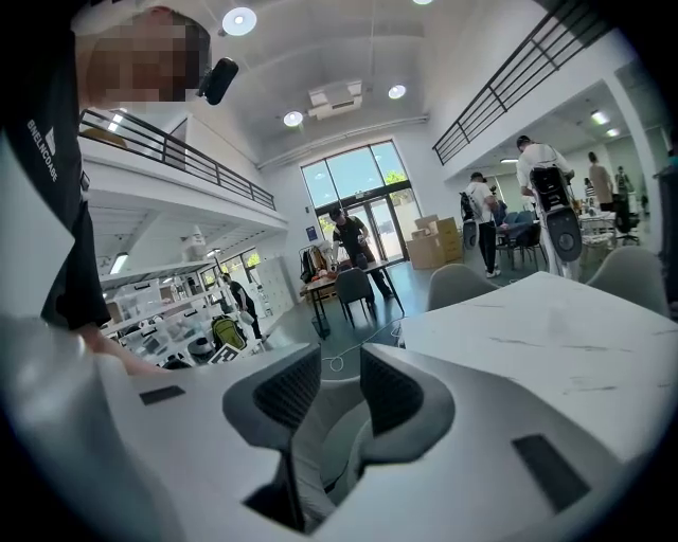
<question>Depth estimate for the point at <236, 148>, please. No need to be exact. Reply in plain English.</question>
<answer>Roughly 3.4 m.</answer>
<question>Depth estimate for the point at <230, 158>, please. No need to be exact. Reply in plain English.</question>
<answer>Roughly 3.1 m.</answer>
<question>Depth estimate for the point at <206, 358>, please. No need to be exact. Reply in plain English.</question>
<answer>Roughly 1.4 m.</answer>
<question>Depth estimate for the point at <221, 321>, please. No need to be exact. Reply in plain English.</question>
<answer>Roughly 1.4 m.</answer>
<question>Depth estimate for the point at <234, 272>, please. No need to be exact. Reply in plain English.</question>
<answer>Roughly 5.4 m.</answer>
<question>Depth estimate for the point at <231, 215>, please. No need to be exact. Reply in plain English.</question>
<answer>Roughly 2.5 m.</answer>
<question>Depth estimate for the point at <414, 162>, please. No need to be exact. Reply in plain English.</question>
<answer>4.3 m or so.</answer>
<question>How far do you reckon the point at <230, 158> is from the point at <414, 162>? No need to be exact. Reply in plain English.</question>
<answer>About 5.3 m, straight-line.</answer>
